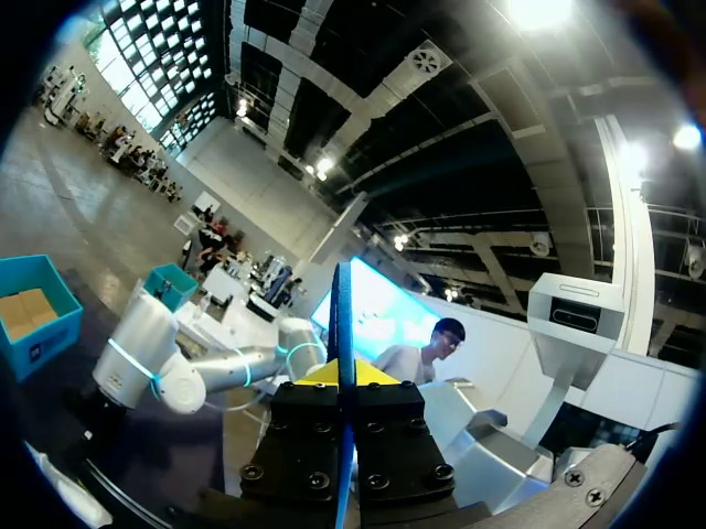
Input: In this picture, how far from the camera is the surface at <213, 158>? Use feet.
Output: The distance from the camera to the surface at <213, 158> is 19.2 ft.
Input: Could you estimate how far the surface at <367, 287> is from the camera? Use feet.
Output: The range from the camera to the surface at <367, 287> is 6.4 ft.
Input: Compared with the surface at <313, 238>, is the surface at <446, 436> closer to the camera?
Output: yep
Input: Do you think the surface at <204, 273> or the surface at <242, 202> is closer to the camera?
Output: For the surface at <204, 273> versus the surface at <242, 202>, closer to the camera is the surface at <204, 273>.
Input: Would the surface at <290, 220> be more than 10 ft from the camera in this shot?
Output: yep
